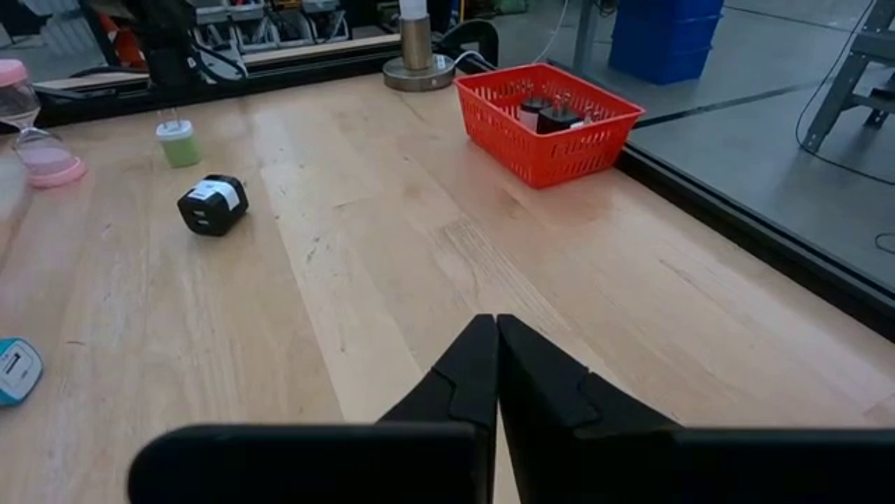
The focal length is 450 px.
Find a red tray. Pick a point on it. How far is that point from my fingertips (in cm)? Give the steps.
Where the fingertips would meet: at (493, 331), depth ≈ 10.9 cm
Red tray: at (551, 158), depth ≈ 37.1 cm
Forward = object depth − fingertip depth = 37.1 − 10.9 = 26.2 cm
Right of the fingertips ≈ 7.3 cm
Down from the fingertips ≈ -9.6 cm
Distance = √(forward² + right² + down²) = √(26.2² + 7.3² + (-9.6)²) = 28.8 cm
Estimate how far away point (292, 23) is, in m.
1.979
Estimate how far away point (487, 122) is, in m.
0.416
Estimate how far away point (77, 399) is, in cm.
23.8
